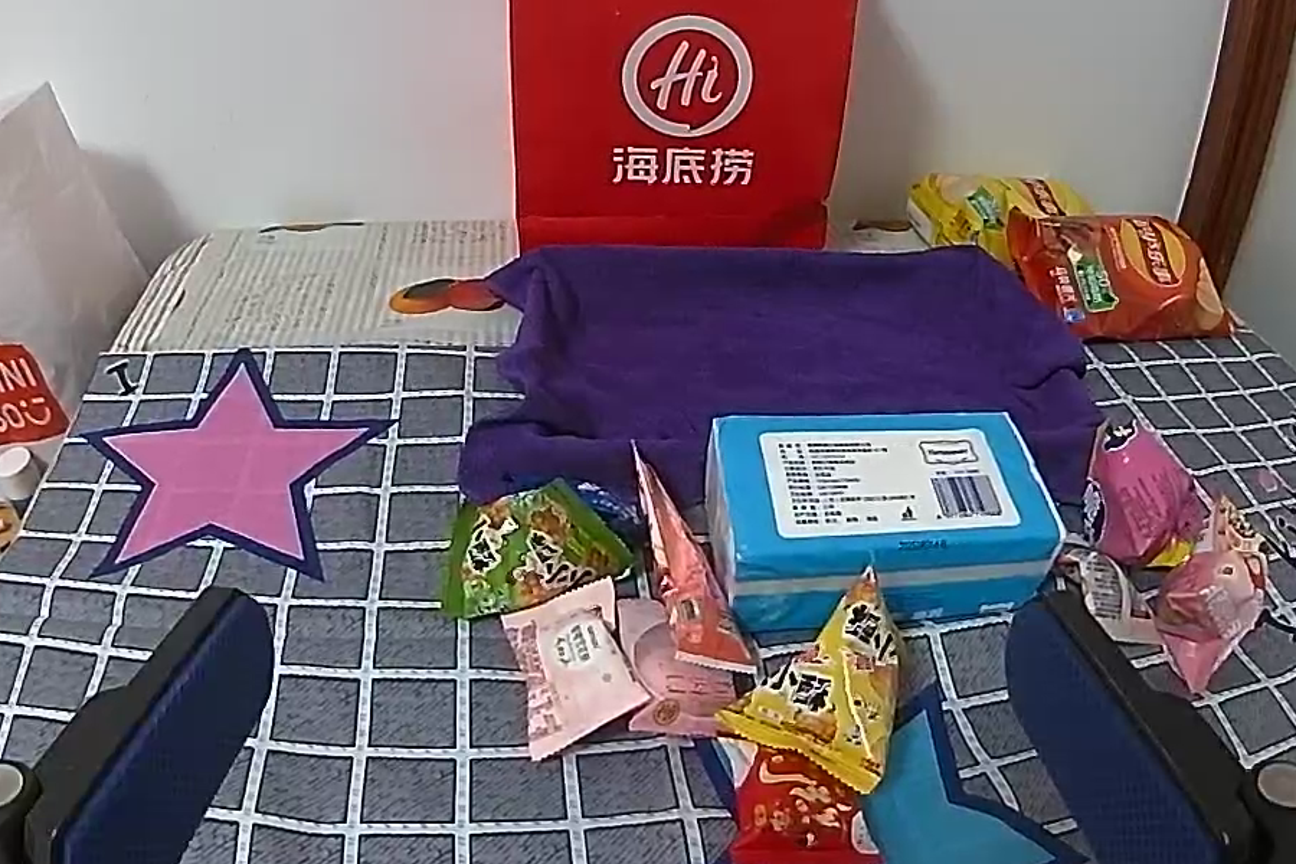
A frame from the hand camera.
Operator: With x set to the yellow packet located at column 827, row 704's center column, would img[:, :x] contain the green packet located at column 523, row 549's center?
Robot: yes
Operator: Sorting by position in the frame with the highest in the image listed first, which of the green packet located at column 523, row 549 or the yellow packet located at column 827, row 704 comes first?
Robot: the green packet
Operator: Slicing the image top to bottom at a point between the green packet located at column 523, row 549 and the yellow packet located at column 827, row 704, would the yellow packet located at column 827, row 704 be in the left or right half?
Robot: right
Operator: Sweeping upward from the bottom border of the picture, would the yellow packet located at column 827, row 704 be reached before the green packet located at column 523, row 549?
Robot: yes
